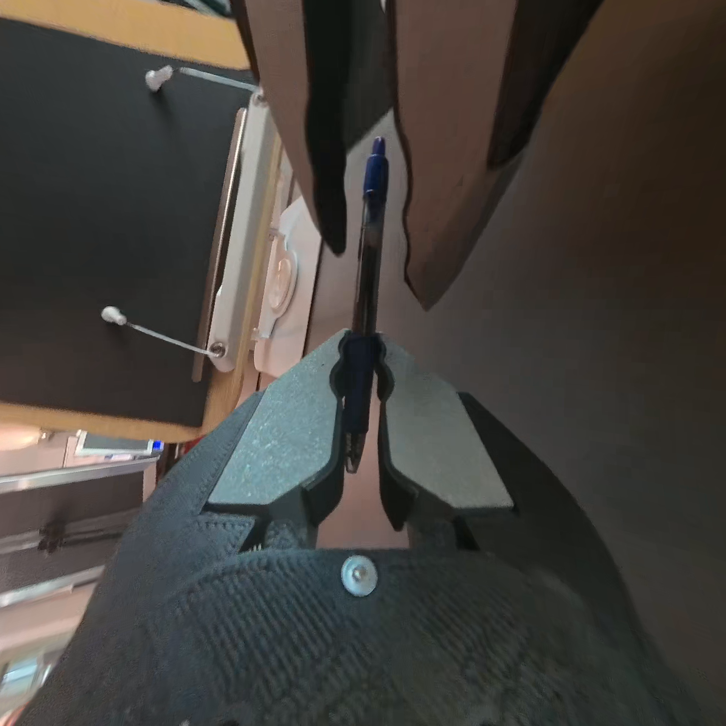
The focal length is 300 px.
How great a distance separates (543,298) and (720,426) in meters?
0.07

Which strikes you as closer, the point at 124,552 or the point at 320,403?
the point at 124,552

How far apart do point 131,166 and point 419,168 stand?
0.27 m

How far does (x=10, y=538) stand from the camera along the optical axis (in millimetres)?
520

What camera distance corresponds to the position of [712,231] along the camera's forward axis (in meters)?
0.09

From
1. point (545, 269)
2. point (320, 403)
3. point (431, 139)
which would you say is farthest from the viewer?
point (545, 269)

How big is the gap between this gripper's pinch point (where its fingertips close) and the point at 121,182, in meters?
0.24

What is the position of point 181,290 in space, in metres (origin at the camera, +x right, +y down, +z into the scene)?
(-0.141, -0.056, 0.237)

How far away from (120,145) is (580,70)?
305mm

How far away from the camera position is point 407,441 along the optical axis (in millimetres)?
79

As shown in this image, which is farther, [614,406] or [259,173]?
[259,173]

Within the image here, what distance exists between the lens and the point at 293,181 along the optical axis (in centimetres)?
42.7

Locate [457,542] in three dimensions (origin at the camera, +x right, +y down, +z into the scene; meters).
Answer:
(0.020, 0.037, 0.063)

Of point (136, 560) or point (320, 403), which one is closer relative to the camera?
point (136, 560)

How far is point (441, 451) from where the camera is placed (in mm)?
76

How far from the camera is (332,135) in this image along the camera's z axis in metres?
0.10

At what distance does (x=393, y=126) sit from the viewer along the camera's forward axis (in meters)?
0.24

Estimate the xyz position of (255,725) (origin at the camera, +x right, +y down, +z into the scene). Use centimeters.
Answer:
(-1.3, 4.4, 3.7)

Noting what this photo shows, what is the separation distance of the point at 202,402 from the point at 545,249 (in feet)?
0.80

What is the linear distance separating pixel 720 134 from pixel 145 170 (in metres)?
0.33

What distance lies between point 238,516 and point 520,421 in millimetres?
118

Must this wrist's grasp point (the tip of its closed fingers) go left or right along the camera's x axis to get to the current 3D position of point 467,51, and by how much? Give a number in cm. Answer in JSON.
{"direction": "right", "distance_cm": 1.9}

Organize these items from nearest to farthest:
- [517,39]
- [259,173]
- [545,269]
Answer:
[517,39], [545,269], [259,173]

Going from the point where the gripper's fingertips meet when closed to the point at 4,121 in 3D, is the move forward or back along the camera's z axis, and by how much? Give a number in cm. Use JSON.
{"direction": "forward", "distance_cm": 8.1}

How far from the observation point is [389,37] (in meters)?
0.06

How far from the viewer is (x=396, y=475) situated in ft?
0.23

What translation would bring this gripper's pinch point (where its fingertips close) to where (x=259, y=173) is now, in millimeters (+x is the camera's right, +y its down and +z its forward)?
(-78, -129, 78)
